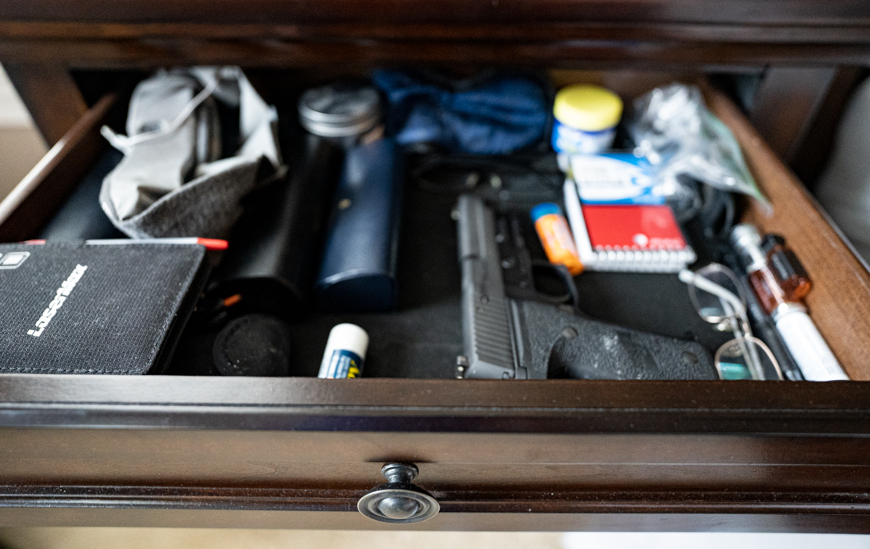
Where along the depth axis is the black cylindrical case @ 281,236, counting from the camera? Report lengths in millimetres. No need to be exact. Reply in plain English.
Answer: The z-distance from the camera to the black cylindrical case @ 281,236 is 380 mm.
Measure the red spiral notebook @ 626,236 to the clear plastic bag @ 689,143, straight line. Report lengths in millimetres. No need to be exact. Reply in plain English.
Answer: distance from the red spiral notebook @ 626,236 to the clear plastic bag @ 689,143 is roughly 87 mm
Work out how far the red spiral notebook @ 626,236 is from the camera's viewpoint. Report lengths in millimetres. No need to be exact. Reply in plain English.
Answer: From the viewpoint of this photo, the red spiral notebook @ 626,236 is 419 mm away.
